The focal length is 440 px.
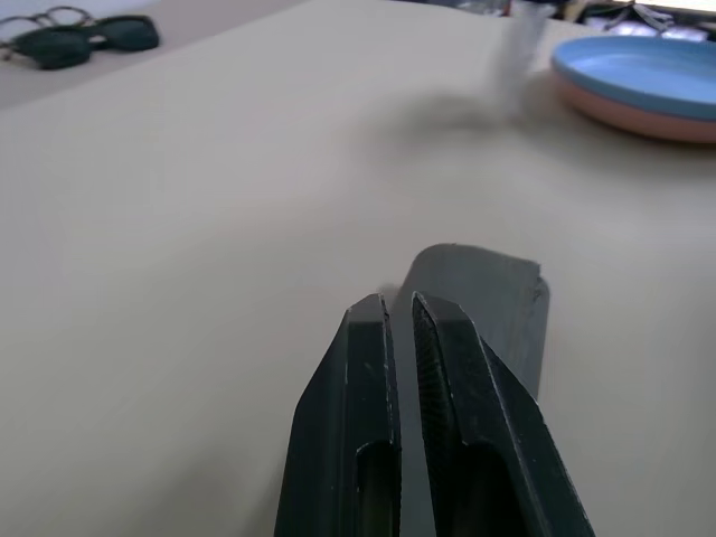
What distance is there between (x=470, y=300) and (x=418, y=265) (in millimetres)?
27

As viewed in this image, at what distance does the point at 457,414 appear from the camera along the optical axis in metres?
0.061

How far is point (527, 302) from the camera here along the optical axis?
0.168 meters

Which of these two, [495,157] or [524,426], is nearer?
[524,426]

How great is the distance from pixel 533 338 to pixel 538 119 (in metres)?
0.243

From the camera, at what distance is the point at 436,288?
0.177 meters

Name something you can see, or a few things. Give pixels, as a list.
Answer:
- pink plate (628, 118)

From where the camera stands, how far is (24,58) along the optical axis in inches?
18.61

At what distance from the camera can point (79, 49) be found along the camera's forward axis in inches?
18.21

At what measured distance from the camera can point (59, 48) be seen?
1.483 feet

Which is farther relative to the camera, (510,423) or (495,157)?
(495,157)

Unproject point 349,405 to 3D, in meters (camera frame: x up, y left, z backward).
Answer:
(-0.019, 0.001, -0.062)

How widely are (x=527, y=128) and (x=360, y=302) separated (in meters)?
0.296

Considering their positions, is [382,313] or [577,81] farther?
[577,81]

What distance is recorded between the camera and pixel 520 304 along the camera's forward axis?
167 mm

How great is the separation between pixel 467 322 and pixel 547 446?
0.024 m

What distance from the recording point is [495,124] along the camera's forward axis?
338mm

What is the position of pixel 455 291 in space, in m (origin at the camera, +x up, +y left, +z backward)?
(-0.008, -0.038, -0.175)
